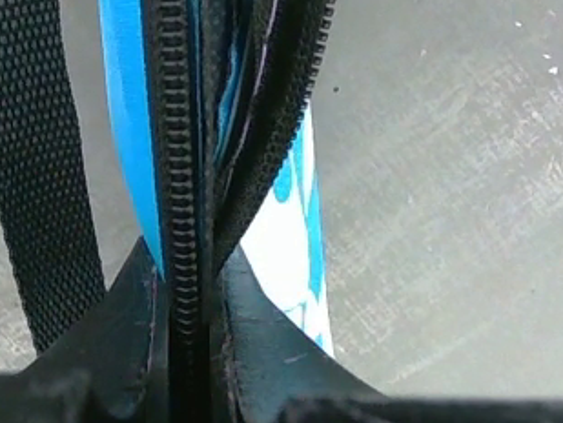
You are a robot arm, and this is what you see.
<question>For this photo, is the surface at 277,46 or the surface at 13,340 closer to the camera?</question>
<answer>The surface at 277,46, it seems.</answer>
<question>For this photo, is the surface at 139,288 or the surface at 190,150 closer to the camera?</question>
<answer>The surface at 190,150, it seems.</answer>
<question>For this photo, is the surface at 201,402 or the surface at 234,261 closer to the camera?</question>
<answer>The surface at 201,402, it seems.</answer>
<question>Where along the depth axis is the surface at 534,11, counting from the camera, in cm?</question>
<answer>The depth is 27.7cm.</answer>
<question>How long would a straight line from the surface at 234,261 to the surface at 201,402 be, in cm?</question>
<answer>Roughly 3.1cm in a straight line.</answer>
